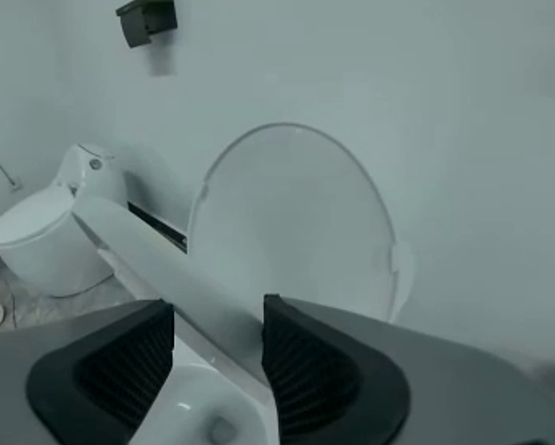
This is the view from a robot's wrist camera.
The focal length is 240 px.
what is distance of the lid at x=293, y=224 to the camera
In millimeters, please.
317 mm
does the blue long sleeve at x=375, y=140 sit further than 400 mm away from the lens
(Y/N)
no blue long sleeve in view
